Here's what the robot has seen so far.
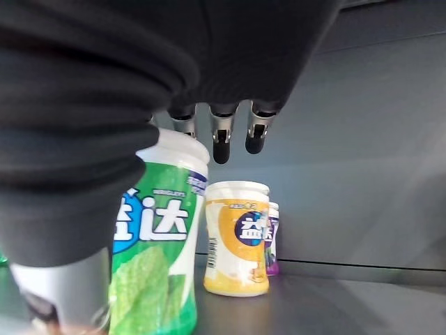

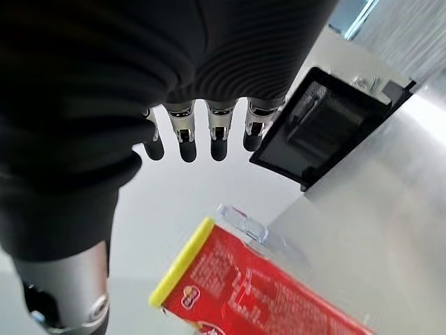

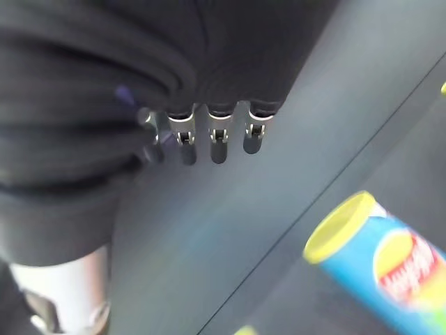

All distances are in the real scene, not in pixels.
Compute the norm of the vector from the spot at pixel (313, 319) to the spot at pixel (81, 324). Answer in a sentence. A straight line from the spot at pixel (313, 319) to the spot at pixel (81, 324) would be 334 millimetres long.
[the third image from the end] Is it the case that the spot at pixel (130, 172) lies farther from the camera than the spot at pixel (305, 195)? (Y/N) N
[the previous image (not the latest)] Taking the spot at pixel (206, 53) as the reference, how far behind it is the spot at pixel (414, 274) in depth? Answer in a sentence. Along the optical axis, the spot at pixel (414, 274) is offset behind the spot at pixel (206, 53) by 183 millimetres.
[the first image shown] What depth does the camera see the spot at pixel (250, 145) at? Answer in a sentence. Relative to the camera, the spot at pixel (250, 145) sits at a depth of 149 millimetres.
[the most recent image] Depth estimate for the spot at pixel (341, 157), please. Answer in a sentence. Looking through the camera, the spot at pixel (341, 157) is about 351 millimetres away.
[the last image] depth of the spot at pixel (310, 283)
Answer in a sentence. The distance between the lens and the spot at pixel (310, 283) is 340 millimetres.
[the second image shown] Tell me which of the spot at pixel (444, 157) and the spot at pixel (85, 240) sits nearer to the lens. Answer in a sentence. Between the spot at pixel (444, 157) and the spot at pixel (85, 240), the lens is nearest to the spot at pixel (85, 240).
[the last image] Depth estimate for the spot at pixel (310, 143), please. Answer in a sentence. From the lens, the spot at pixel (310, 143) is about 364 millimetres away.
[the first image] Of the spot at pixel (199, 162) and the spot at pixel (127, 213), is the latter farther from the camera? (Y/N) N
